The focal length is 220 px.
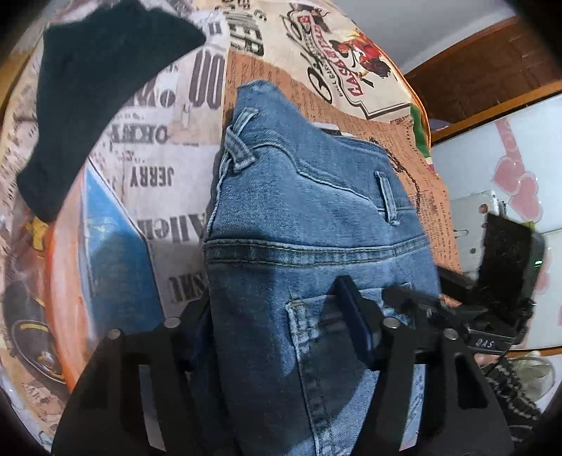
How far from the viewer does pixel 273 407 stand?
0.244ft

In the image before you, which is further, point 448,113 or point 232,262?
point 448,113

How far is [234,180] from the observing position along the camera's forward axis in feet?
0.357

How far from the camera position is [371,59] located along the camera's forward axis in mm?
359

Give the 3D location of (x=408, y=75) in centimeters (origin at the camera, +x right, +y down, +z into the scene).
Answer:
(133.3, -159.1, 155.6)

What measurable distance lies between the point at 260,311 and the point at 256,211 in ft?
0.146

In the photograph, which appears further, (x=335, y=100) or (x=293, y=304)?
(x=335, y=100)

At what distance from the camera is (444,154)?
3.455 feet

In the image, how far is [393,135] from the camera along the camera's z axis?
356mm

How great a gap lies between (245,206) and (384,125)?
379 millimetres

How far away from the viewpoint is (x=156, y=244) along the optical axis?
10.9cm

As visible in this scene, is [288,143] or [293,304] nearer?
[293,304]

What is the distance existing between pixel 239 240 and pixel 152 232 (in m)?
0.059

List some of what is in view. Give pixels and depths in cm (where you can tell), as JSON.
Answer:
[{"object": "dark garment", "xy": [98, 70]}, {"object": "printed bedspread", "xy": [169, 147], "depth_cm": 12.8}]

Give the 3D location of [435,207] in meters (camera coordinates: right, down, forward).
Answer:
(0.277, -0.036, 0.316)

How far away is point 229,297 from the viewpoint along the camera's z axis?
0.088 meters

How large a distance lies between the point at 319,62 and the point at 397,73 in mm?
262

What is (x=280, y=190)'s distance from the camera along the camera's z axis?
0.106 meters
